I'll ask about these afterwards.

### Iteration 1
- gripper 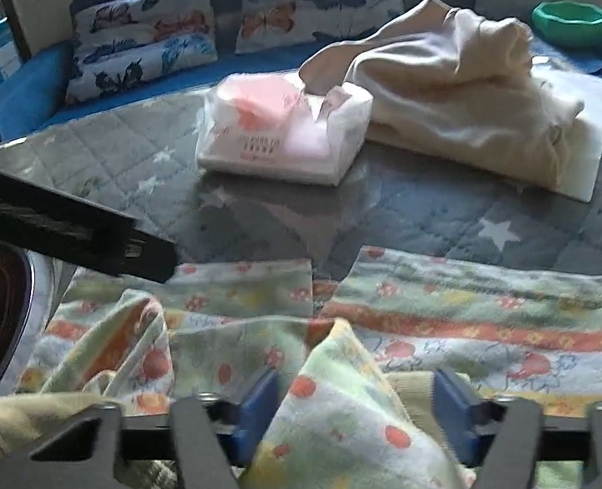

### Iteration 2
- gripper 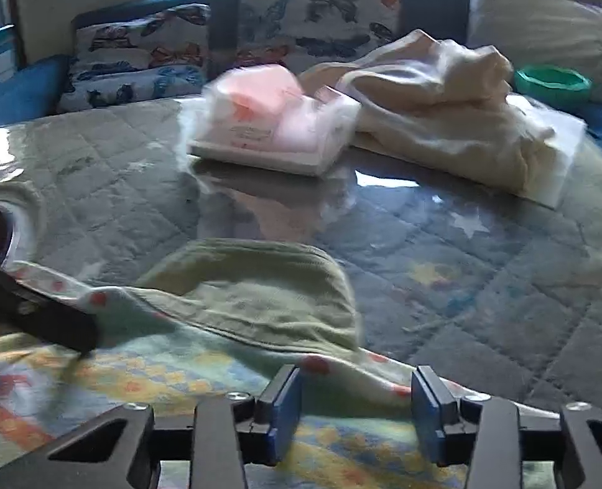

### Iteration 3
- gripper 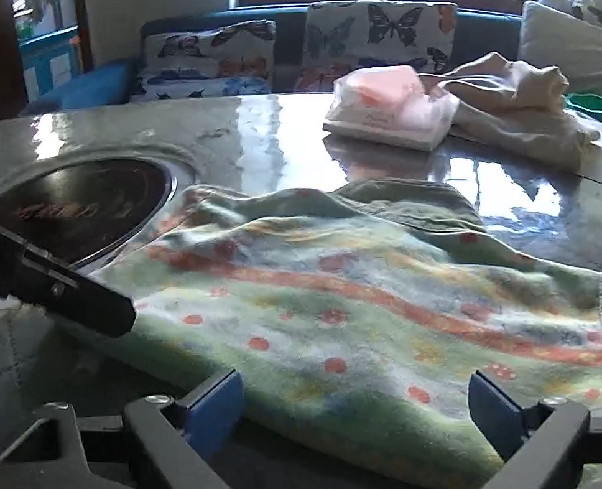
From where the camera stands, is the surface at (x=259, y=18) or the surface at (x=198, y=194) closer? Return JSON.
{"estimate": "surface at (x=198, y=194)"}
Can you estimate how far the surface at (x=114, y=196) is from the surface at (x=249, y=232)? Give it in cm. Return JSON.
{"estimate_cm": 19.6}
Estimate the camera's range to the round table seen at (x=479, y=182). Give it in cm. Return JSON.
{"estimate_cm": 36.5}
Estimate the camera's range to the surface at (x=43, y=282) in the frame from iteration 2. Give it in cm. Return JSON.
{"estimate_cm": 24.6}
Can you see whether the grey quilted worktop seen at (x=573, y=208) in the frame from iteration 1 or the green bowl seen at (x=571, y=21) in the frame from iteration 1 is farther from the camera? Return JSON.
{"estimate": "green bowl"}
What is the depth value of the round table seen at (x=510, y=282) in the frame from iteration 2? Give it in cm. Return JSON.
{"estimate_cm": 22.9}
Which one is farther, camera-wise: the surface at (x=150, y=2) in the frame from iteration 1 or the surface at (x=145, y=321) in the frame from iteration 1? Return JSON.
{"estimate": "surface at (x=150, y=2) in the frame from iteration 1"}
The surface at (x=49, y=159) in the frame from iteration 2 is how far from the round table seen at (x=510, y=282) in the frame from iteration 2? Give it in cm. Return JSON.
{"estimate_cm": 43.1}
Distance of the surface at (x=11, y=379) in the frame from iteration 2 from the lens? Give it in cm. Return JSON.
{"estimate_cm": 16.7}
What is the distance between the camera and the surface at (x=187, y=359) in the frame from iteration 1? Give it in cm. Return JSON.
{"estimate_cm": 22.9}
